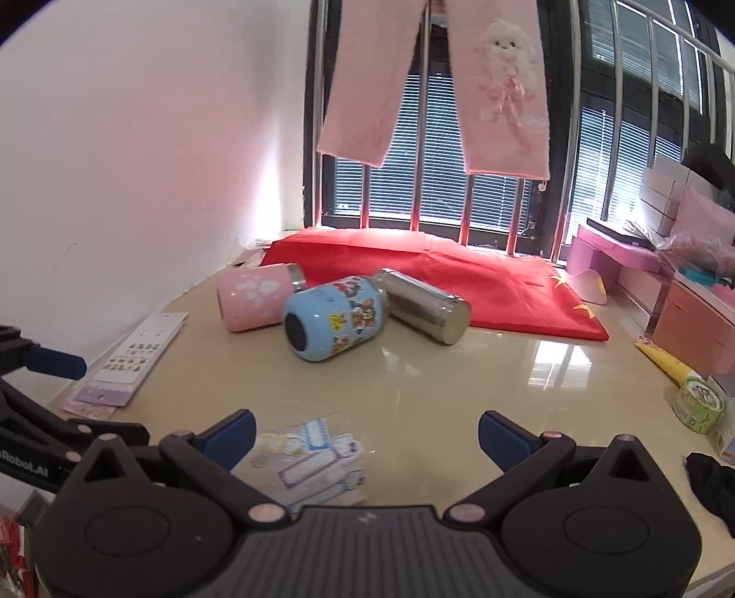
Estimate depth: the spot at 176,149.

18.2in

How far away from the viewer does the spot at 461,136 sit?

26.0in

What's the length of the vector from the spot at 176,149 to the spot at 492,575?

25.8in

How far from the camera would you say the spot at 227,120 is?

22.9in

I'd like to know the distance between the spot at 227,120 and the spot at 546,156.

27.6in

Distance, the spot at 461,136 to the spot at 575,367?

21.9in

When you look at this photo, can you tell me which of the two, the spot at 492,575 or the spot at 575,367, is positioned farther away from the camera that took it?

the spot at 575,367

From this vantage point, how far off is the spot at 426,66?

24.6in

